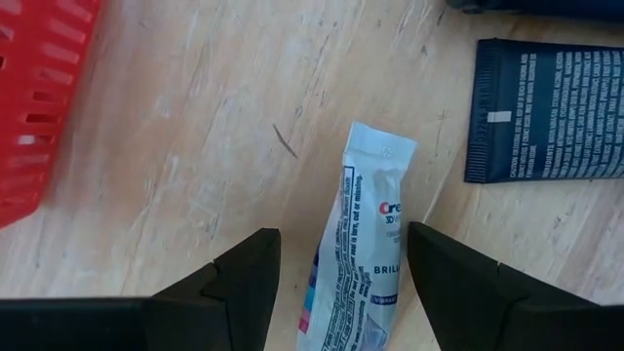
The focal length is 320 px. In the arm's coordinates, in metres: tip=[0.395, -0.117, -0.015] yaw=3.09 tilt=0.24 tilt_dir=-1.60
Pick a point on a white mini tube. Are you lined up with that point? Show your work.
White mini tube: at (360, 245)
Where the gripper would land: (343, 233)
Gap right in the image ≈ 0.003 m
Gap up in the image ≈ 0.002 m
Image right, in the arm's axes = (cos(yaw), sin(yaw)) = (cos(3.09), sin(3.09)) = (-0.999, 0.052)
Image up, in the arm's axes = (-sin(yaw), cos(yaw)) = (-0.052, -0.999)
Move = gap right × image right + gap up × image up = 0.003 × (-0.999, 0.052) + 0.002 × (-0.052, -0.999) = (-0.003, -0.002) m
Goal = tip + move = (0.395, -0.117) + (-0.003, -0.002) = (0.392, -0.119) m
Length of the move = √((-0.003)² + (-0.002)²) = 0.004 m
Lined up (within 0.02 m)? 0.004 < 0.02, so yes
